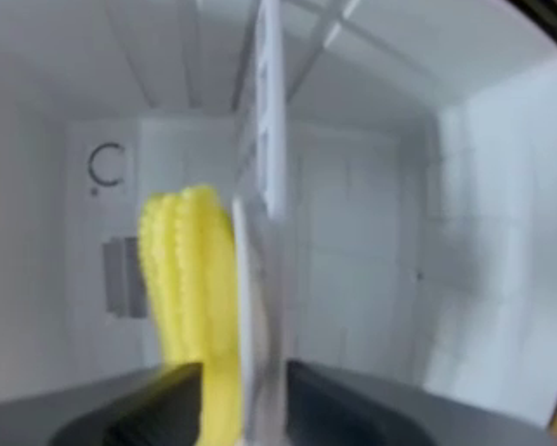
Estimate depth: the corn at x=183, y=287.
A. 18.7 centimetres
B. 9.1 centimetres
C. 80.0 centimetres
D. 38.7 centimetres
B.
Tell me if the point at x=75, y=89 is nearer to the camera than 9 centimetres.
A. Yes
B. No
B.
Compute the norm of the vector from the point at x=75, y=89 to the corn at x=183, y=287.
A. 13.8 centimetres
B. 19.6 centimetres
B.
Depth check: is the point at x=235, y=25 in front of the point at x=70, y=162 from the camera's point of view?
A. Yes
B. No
A.
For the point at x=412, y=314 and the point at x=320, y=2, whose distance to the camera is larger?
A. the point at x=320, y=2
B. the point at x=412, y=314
B.
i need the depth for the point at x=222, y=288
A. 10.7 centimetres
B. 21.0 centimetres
A.
